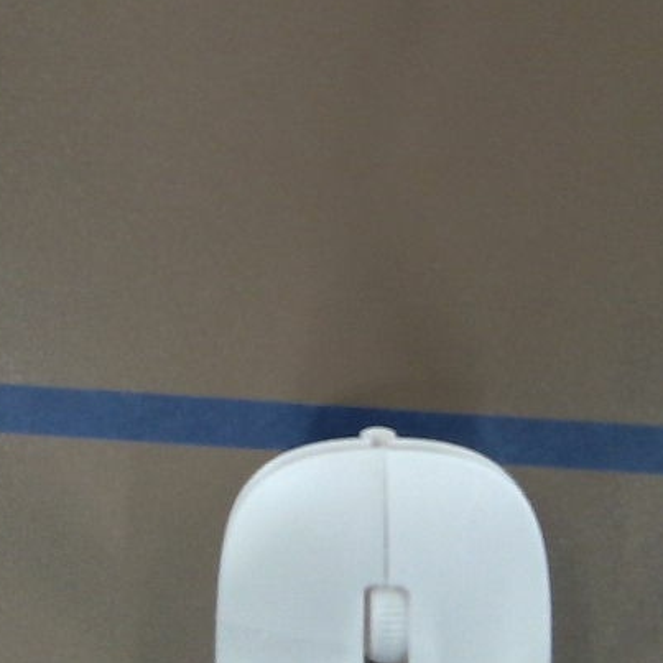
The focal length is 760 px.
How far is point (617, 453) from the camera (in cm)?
14.6
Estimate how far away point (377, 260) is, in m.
0.136
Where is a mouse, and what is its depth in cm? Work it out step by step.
Pixel: (385, 594)
Edge pixels: (219, 574), (547, 574)
Size in pixels = 547 - 219 = 328 px
Real size ≈ 5.2 cm
Distance = focal length × real size / size in pixels = 760 × 5.2 / 328 = 12.0 cm
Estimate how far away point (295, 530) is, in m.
0.120
